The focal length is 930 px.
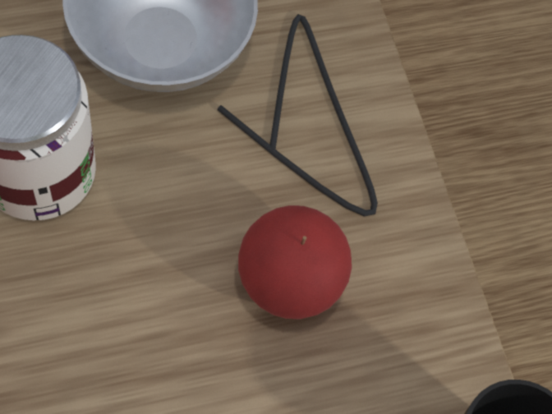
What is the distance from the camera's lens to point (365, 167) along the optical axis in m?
0.755

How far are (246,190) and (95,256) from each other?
5.10 inches

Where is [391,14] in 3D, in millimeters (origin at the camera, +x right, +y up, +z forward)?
(214, 358, 1745)

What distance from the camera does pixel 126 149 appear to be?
2.431ft

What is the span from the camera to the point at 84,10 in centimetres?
75.6

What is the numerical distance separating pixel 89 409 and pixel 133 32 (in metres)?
0.315

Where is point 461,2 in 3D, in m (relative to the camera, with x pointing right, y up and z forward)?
(0.349, 0.386, 1.776)

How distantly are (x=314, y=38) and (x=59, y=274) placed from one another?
0.294m

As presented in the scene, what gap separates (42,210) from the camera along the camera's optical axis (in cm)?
68.7

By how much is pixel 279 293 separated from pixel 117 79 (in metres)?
0.211

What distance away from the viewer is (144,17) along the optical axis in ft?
2.583

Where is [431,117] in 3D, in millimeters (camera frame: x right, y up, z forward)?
(275, 158, 1666)

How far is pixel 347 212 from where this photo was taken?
2.437 ft

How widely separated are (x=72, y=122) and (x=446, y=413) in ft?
1.113

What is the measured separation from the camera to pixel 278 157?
0.749 m

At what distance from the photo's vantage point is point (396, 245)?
2.417 feet

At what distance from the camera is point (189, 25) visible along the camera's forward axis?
2.590 ft
